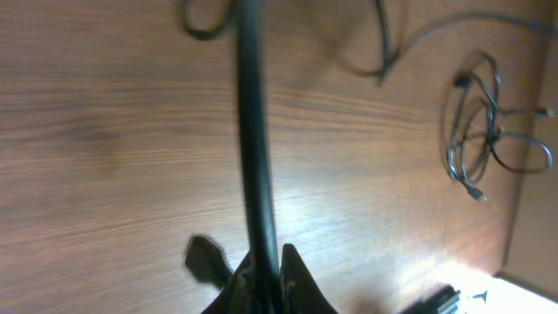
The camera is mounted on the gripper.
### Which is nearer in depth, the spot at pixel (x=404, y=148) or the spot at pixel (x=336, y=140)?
the spot at pixel (x=336, y=140)

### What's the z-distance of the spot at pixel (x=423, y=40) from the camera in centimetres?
about 37.8 cm

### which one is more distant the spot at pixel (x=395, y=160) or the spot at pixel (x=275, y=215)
the spot at pixel (x=395, y=160)

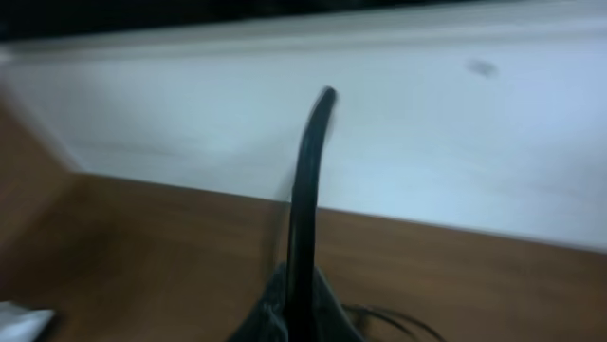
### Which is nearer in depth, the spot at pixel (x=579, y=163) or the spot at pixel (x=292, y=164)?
the spot at pixel (x=579, y=163)

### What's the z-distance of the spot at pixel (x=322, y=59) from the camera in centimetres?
about 45.0 cm

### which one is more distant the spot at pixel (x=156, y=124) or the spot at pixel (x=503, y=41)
the spot at pixel (x=156, y=124)

